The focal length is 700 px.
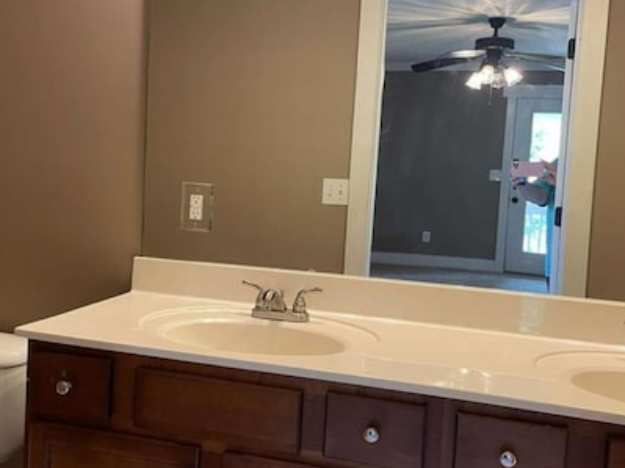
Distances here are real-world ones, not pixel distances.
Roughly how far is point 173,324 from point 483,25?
1.04 meters

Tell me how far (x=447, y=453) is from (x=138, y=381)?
0.63m

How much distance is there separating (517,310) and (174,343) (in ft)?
2.71

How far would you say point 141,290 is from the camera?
1958 millimetres

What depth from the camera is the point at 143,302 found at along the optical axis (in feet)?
6.04

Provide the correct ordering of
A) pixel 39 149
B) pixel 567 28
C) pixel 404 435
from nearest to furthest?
pixel 404 435 → pixel 567 28 → pixel 39 149

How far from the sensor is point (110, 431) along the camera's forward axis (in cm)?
148

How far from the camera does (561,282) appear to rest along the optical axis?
1.73m

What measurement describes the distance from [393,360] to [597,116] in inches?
30.4

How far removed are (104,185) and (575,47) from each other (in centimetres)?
127

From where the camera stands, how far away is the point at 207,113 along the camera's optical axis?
75.7 inches

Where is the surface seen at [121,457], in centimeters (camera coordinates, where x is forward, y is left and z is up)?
(148, 41, -48)

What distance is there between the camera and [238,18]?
1893 millimetres

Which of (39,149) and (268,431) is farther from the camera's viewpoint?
(39,149)

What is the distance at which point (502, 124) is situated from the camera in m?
1.73

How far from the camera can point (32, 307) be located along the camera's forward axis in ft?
6.72

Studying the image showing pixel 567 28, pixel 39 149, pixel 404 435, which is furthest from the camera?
pixel 39 149

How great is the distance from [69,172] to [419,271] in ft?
3.34

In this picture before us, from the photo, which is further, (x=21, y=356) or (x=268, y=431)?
(x=21, y=356)

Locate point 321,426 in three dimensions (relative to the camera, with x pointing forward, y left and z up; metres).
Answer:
(1.36, -0.02, -0.37)

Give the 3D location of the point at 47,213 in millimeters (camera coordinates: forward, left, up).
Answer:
(2003, 770, 59)

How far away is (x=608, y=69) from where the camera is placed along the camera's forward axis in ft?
5.50

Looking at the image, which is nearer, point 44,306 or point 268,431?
point 268,431
